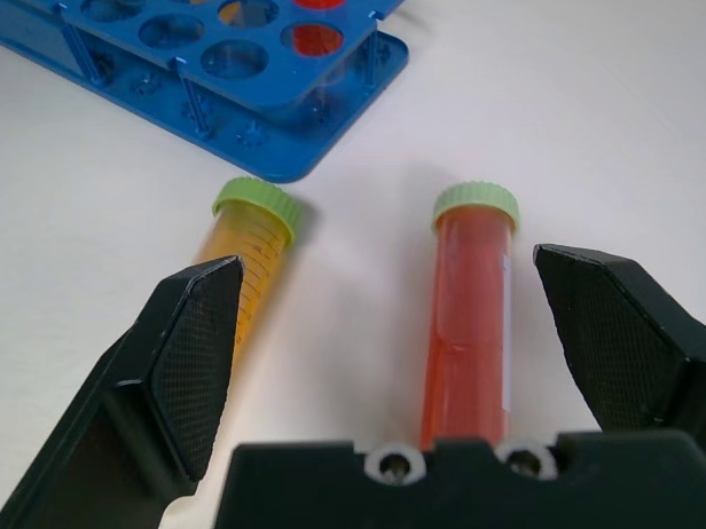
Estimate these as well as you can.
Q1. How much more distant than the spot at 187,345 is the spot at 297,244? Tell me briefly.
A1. Around 12.4 cm, I think.

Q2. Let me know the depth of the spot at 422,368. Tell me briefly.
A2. Roughly 16.9 cm from the viewpoint.

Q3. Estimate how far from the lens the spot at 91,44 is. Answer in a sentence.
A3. Its depth is about 21.9 cm.

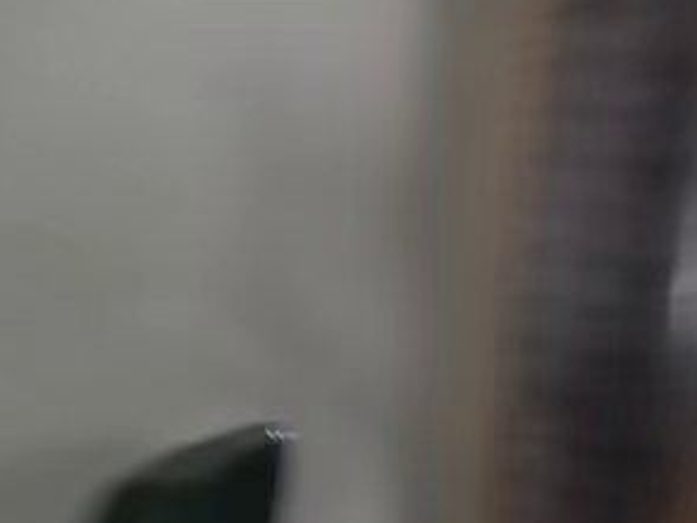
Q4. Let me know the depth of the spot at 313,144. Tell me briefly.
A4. Roughly 11.2 cm from the viewpoint.

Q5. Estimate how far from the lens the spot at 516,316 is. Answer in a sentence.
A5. Its depth is about 9.5 cm.

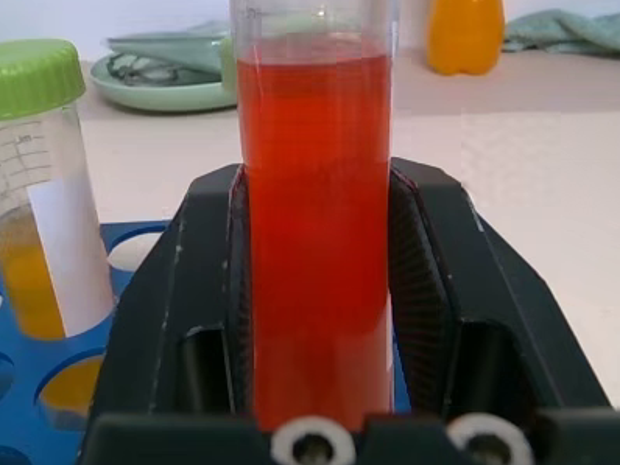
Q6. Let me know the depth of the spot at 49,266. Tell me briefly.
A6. Roughly 15.0 cm from the viewpoint.

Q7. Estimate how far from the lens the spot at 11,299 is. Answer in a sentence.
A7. Its depth is about 15.8 cm.

